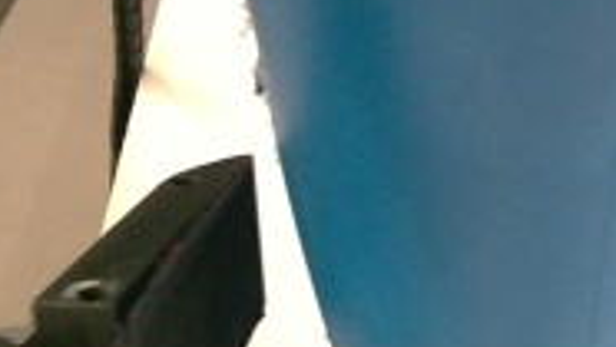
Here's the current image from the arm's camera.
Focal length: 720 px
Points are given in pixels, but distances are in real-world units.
point (x=422, y=312) to point (x=240, y=123) straight line:
0.219 meters.
less depth (point (x=422, y=312) vs point (x=77, y=232)):
Point (x=422, y=312).
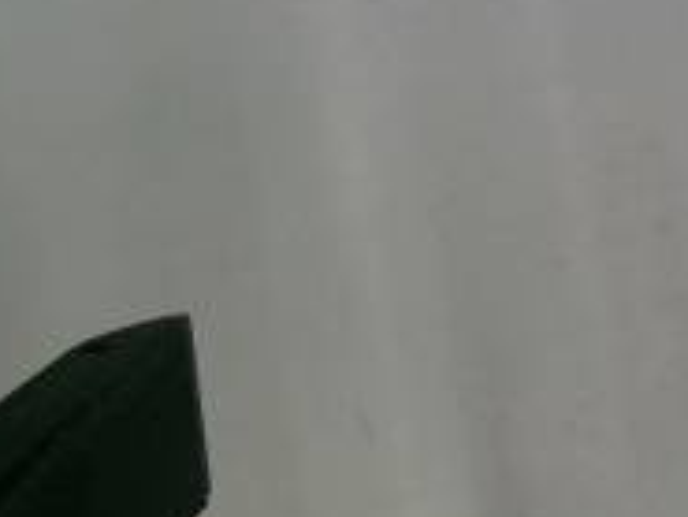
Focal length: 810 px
point (x=169, y=410) to point (x=269, y=496) straight line:
0.126 meters.
less depth (point (x=143, y=399) vs point (x=269, y=496)):
Point (x=143, y=399).
